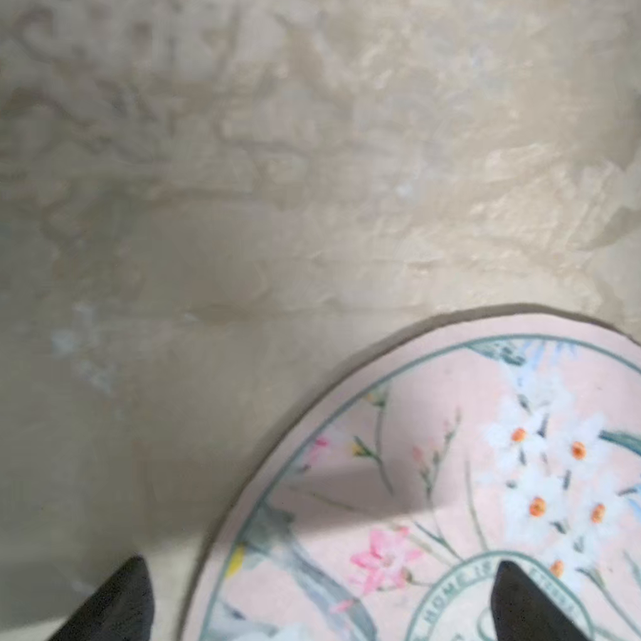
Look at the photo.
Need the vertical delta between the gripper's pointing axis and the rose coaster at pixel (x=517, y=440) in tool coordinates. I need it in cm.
1.8 up
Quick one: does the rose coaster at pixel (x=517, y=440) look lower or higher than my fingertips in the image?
higher
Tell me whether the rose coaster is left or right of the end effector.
right
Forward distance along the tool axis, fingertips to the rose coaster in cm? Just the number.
2.6
